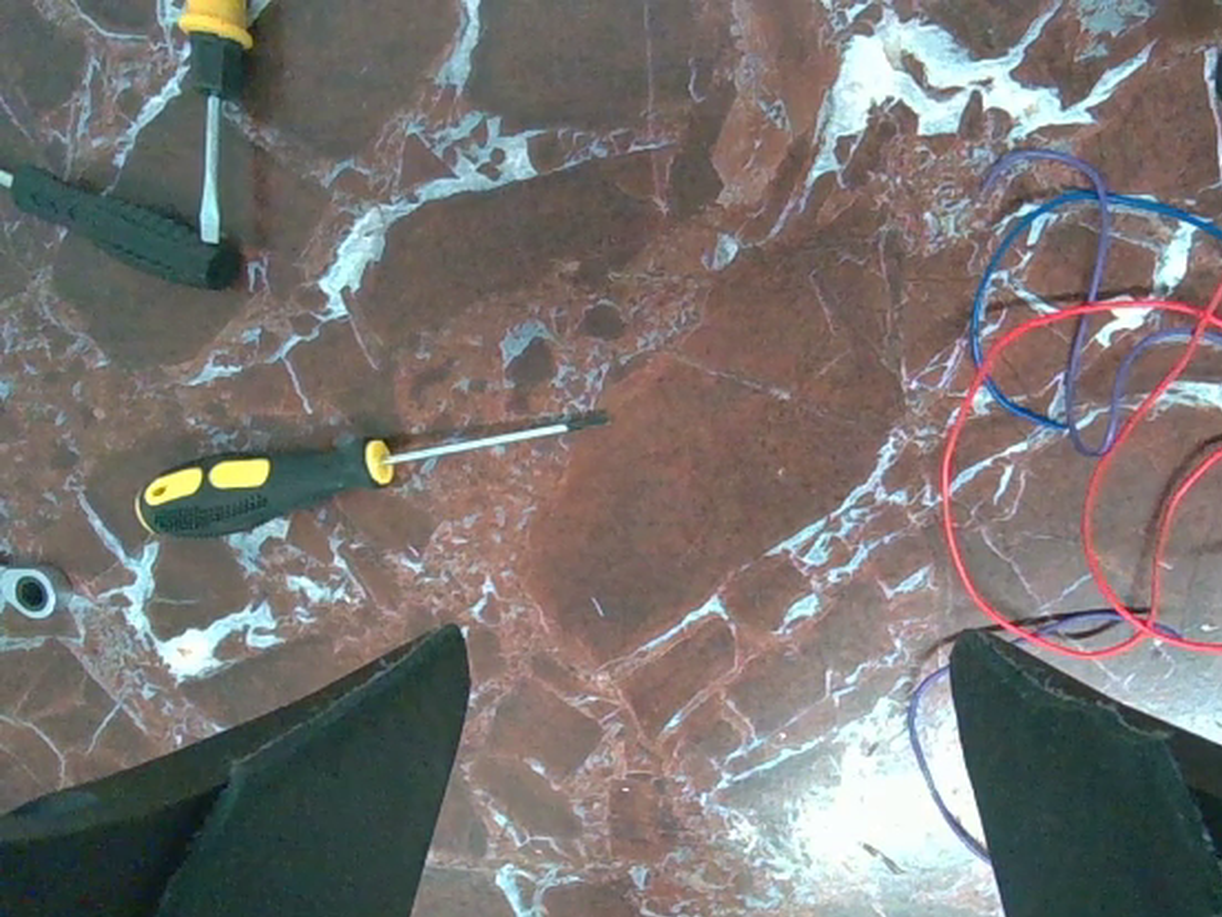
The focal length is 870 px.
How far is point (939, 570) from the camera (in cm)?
26.7
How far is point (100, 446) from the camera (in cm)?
30.3
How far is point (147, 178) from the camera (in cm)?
28.2
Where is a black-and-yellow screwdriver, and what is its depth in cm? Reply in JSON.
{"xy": [229, 492], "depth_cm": 27.3}
